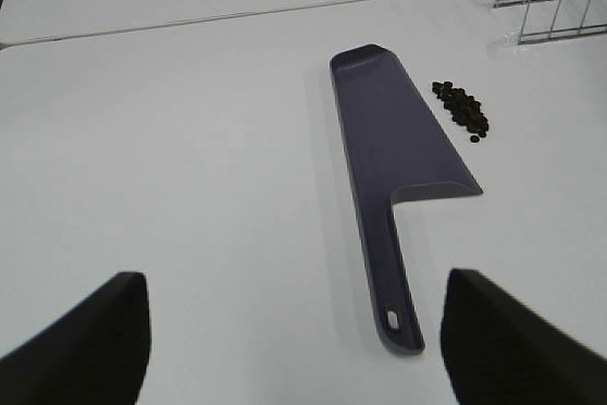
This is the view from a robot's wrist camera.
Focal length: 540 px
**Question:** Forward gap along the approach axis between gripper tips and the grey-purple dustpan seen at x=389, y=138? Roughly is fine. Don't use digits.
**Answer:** forty-one centimetres

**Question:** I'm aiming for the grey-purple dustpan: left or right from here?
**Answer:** right

